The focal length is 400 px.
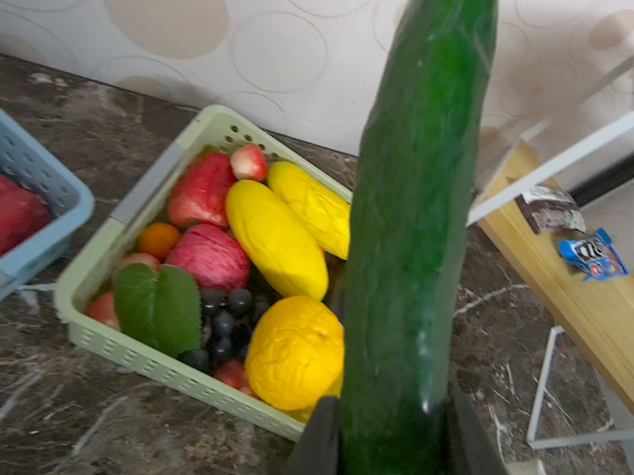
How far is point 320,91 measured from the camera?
0.494 meters

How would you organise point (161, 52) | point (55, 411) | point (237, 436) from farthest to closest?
point (161, 52), point (237, 436), point (55, 411)

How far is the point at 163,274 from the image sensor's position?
0.306 metres

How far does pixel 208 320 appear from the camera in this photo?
33.2 cm

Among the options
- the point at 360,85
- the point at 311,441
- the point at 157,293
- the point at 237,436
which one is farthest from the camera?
the point at 360,85

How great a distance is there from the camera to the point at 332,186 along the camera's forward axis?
419 mm

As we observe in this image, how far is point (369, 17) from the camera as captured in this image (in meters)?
0.407

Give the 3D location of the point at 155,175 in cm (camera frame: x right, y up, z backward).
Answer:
(-12.0, 4.7, -33.7)

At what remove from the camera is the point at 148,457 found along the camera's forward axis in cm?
34.4

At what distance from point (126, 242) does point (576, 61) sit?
54.2 centimetres

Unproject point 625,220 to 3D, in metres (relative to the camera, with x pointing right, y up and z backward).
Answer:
(0.586, 0.028, -0.677)

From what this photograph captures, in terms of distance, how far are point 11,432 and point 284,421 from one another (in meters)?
0.173

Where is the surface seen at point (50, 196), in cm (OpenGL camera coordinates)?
(-18.6, 3.0, -32.9)

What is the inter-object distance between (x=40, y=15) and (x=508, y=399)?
652mm

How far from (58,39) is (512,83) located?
0.510m

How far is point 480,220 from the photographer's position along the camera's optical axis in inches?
15.57

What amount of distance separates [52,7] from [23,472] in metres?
0.344

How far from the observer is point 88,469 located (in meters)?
0.327

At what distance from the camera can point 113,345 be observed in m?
0.319

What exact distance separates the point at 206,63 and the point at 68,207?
20.7cm

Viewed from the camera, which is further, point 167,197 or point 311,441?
point 167,197

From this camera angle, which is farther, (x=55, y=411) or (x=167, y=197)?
(x=167, y=197)
